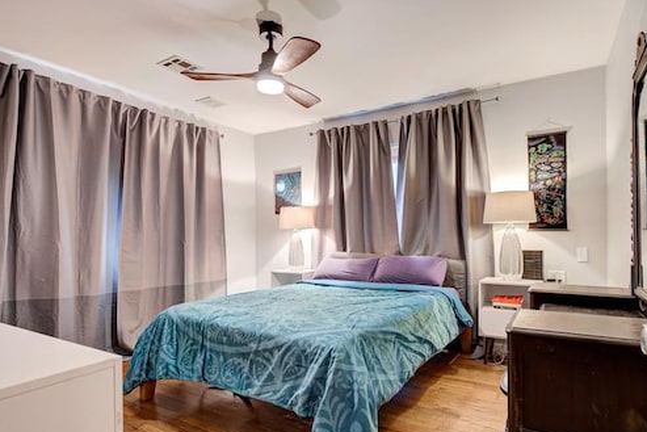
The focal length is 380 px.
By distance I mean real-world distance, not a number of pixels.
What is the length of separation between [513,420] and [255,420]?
159cm

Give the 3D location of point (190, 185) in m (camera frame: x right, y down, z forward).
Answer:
(-1.45, -0.32, 4.28)

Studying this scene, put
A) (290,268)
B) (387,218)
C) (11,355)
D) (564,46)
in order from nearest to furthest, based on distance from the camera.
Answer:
1. (11,355)
2. (564,46)
3. (387,218)
4. (290,268)

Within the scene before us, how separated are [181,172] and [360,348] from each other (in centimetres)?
314

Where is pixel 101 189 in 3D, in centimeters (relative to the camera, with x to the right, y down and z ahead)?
(-199, -23, 352)

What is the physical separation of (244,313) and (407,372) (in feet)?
3.38

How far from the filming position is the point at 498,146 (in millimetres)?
3556

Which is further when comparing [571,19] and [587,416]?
[571,19]

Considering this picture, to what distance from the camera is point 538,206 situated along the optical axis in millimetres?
3324

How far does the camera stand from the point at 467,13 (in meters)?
2.44

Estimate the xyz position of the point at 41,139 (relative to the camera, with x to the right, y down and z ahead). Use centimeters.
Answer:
(-228, -61, 320)

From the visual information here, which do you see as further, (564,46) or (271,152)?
(271,152)

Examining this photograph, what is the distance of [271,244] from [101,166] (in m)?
2.19

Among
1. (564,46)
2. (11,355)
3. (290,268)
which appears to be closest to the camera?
(11,355)

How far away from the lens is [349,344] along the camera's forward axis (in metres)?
1.77

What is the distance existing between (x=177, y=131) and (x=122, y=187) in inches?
35.5

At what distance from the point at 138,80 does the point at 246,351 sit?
2742 mm

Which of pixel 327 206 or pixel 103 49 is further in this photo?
pixel 327 206

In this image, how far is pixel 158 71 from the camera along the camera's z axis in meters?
3.34

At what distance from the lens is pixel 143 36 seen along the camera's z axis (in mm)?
2765

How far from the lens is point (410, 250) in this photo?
3.84 m

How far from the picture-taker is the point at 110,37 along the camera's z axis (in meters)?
2.79

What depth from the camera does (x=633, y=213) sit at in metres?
1.80
